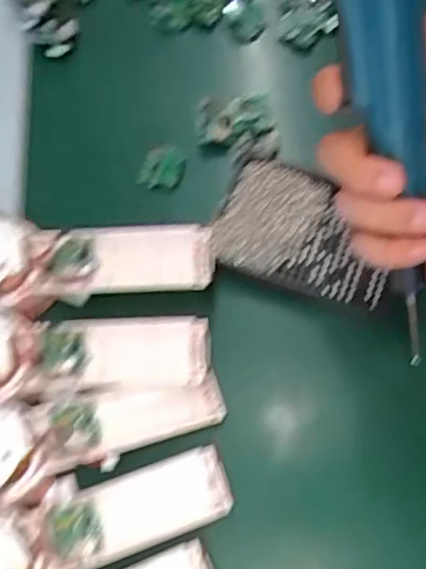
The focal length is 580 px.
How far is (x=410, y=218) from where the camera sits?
293mm

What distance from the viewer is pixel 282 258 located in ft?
1.364

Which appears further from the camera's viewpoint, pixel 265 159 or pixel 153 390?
pixel 265 159

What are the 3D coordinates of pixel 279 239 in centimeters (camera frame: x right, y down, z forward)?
(4.9, -3.0, 41.8)

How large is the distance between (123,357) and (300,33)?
11.97 inches

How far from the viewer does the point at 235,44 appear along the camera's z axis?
1.695 ft

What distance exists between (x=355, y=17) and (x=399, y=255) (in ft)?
0.373

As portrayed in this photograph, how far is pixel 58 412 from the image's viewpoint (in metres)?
0.378

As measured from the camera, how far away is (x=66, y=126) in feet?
1.832

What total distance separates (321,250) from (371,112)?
13.4cm

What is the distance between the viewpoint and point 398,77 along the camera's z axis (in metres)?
0.293

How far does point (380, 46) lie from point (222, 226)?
0.168 meters

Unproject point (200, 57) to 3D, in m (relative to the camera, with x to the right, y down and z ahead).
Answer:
(-0.006, -0.185, 0.522)

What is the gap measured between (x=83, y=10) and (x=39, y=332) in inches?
11.26

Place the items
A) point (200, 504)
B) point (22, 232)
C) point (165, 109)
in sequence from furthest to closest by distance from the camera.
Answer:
point (165, 109) → point (22, 232) → point (200, 504)

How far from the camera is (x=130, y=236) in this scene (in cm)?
41.4

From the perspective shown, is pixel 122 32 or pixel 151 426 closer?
pixel 151 426

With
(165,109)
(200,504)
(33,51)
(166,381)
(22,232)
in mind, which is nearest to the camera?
(200,504)

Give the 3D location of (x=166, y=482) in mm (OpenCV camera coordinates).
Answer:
(-29, 126, 355)

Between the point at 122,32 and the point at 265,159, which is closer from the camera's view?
the point at 265,159

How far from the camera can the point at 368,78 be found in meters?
0.293

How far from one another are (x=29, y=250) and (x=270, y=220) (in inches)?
6.65

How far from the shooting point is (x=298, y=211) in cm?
42.4
